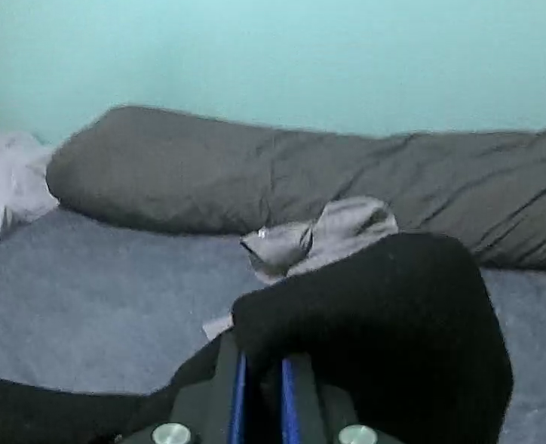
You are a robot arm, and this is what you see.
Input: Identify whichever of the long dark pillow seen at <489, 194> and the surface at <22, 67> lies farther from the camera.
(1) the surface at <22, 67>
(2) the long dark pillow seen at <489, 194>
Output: 1
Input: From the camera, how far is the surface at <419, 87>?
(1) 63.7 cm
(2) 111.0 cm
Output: 2
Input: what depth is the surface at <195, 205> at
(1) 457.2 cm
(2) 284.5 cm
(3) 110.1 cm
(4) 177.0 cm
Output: 3
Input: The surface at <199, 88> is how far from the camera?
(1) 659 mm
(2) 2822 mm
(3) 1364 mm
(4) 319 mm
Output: 3
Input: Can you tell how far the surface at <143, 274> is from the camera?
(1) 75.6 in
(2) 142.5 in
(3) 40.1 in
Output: 3
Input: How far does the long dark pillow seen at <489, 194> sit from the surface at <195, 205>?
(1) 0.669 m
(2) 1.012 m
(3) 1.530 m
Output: 1
